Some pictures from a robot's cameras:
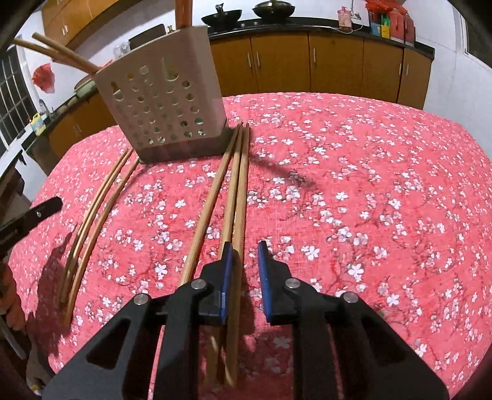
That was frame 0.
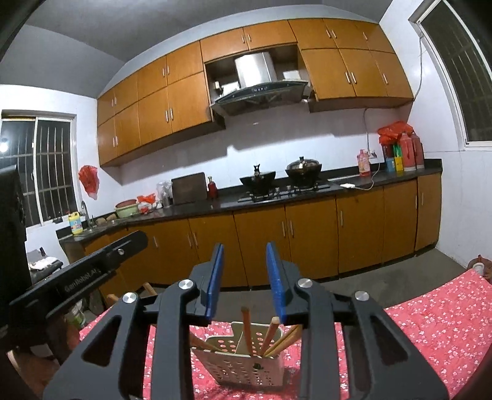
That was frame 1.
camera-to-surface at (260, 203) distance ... 133.5 cm
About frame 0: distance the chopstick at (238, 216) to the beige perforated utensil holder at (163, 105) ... 13.4 cm
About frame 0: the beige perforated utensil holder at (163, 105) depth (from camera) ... 16.2 cm
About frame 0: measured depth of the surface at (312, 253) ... 12.3 cm
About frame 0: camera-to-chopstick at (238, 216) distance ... 14.9 cm
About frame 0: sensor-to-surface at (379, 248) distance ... 11.2 cm
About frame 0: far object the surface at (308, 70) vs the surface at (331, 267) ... the surface at (308, 70)
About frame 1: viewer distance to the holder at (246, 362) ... 18.6 cm
